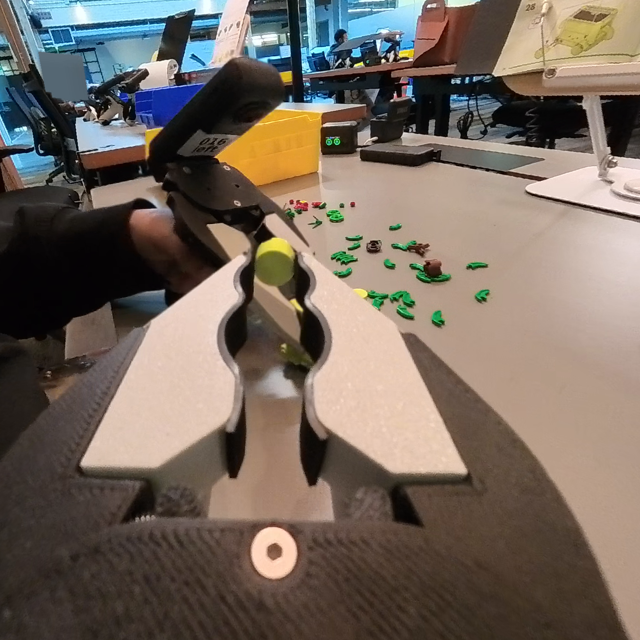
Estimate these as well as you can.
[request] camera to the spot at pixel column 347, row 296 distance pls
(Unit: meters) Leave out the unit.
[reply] 0.109
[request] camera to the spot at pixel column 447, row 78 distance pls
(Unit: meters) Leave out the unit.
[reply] 2.160
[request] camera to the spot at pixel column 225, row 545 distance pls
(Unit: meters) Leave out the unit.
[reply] 0.052
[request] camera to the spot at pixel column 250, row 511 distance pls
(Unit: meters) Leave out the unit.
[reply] 0.187
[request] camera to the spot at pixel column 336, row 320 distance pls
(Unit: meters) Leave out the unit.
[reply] 0.100
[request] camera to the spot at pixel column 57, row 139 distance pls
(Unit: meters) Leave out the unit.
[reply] 3.500
